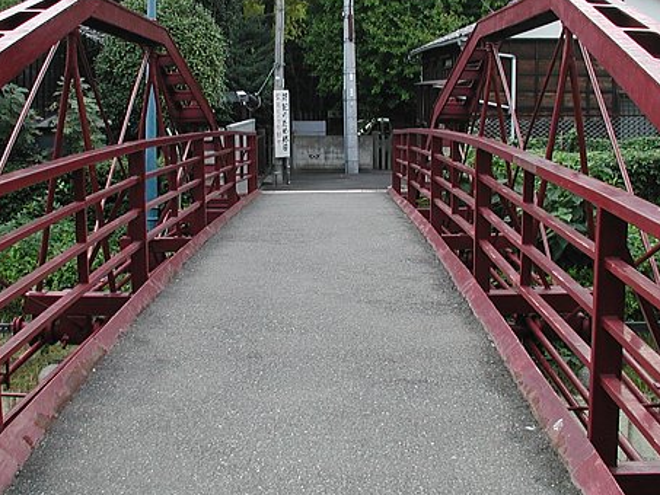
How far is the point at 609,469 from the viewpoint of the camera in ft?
10.6

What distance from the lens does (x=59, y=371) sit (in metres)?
4.01

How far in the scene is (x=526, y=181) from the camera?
5.03 meters

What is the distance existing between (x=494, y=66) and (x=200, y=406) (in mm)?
4513

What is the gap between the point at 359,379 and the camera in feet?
14.1

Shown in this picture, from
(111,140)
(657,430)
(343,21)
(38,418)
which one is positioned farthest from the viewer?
(343,21)

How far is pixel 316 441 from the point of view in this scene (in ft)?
11.7

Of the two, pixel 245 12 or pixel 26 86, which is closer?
pixel 26 86

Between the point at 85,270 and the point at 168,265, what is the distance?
104 cm

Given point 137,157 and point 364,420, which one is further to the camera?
point 137,157

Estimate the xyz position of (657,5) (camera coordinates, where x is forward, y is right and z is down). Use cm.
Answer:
(2087, 739, -547)

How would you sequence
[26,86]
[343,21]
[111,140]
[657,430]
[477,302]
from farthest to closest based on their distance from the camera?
[343,21], [26,86], [111,140], [477,302], [657,430]

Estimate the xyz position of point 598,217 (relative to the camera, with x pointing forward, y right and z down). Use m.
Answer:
(3.27, 0.94, -0.11)

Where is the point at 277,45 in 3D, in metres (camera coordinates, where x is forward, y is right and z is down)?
(20.46, -1.17, -4.49)

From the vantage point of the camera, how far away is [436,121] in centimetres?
976

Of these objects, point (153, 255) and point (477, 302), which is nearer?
point (477, 302)

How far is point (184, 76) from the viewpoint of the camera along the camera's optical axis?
350 inches

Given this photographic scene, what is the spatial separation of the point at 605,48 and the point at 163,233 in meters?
4.11

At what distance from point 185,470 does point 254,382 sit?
940mm

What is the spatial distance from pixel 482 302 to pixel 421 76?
72.5ft

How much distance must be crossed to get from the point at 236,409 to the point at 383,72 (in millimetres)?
24542

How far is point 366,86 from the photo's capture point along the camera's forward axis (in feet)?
92.0

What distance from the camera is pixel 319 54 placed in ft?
92.0
